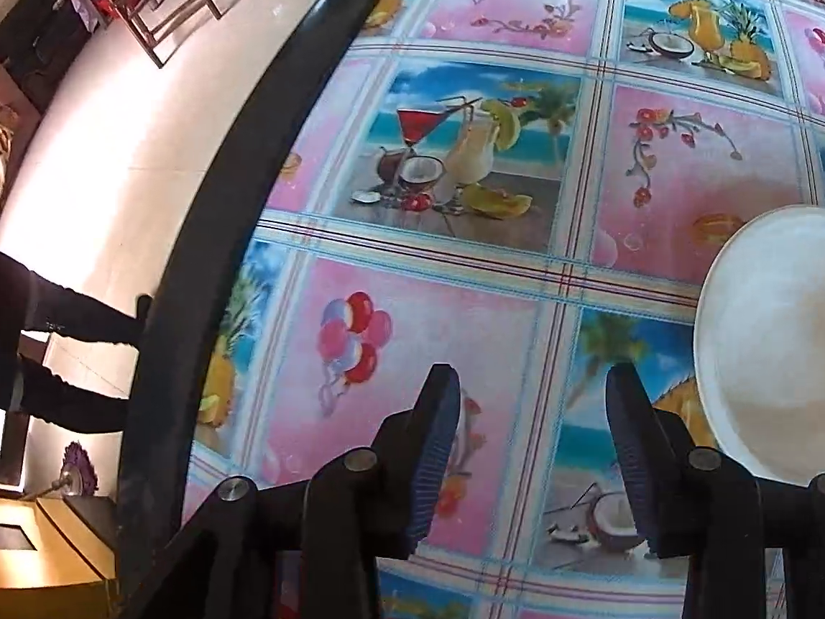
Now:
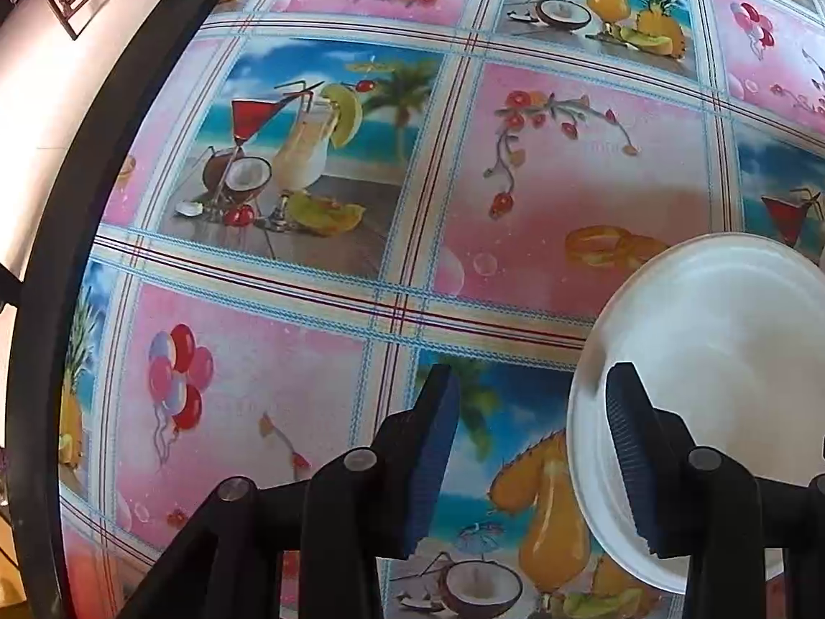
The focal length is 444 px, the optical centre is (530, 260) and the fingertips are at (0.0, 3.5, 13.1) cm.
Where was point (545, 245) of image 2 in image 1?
[678, 228]
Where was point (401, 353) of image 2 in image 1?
[567, 311]
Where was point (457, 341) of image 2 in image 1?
[613, 302]
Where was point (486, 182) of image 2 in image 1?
[628, 180]
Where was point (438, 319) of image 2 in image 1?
[598, 284]
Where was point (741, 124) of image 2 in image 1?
[821, 133]
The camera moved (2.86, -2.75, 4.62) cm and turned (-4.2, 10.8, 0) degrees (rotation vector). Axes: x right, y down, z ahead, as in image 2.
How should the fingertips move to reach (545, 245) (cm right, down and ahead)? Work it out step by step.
Same point in image 1: (678, 228)
Lens distortion: small
With the camera's turn undone = (678, 228) rotated by (4.2, -10.8, 0) degrees = (590, 197)
Parallax in y = 197 - 245 = -48 px
Pixels from centre = 197 - 260 = -63 px
Depth = (focal length * move down - pixels from centre * move ahead) / parallax = (444 * (-2.75) - (-63) * 4.62) / (-48) = (-1221 - (-291.06)) / (-48) = -929.94 / (-48) = 19.4 cm
Right of the camera = (x - centre x) * depth / focal length = (545 - 530) * 19.4 / 444 = 0.7 cm
Down from the camera = (y - centre y) * depth / focal length = (245 - 260) * 19.4 / 444 = -0.7 cm
Offset = (right, down, depth) - fingertips = (0.7, -0.7, 19.4) - (0.0, 3.5, 13.1) = (0.7, -4.2, 6.3) cm
Is that point where the fingertips would close? no
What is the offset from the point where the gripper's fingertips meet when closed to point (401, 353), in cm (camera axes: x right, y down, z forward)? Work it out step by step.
Same point in image 1: (567, 311)
Lens distortion: too large to triangulate
Estimated depth: about 16.7 cm
Right of the camera: about -5.1 cm
Down from the camera: about 3.6 cm
Offset = (right, down, depth) - fingertips = (-5.1, 3.6, 16.7) - (0.0, 3.5, 13.1) = (-5.1, 0.1, 3.6) cm
Is that point where the fingertips would close? no
